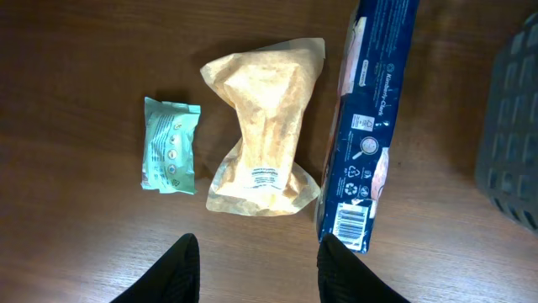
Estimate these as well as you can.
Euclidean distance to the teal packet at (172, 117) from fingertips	265mm
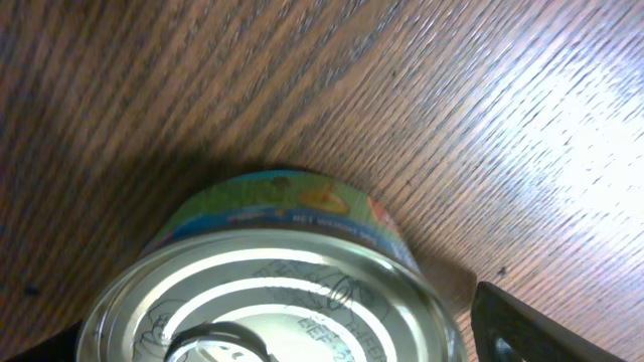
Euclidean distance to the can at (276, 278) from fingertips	42mm
